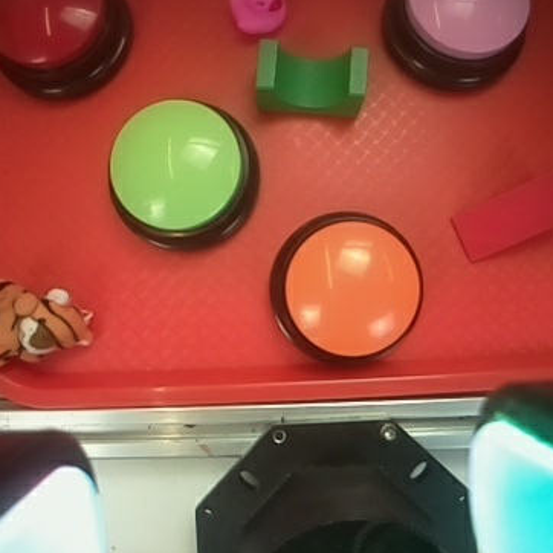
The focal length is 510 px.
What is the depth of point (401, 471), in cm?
26.5
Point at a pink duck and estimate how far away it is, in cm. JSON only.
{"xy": [258, 3], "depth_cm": 27.9}
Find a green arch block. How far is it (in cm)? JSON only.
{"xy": [312, 77], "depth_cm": 27.8}
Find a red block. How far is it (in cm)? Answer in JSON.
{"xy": [514, 217], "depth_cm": 29.0}
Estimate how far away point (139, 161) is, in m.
0.261
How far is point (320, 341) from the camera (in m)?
0.257
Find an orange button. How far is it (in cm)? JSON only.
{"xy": [349, 286], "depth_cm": 25.6}
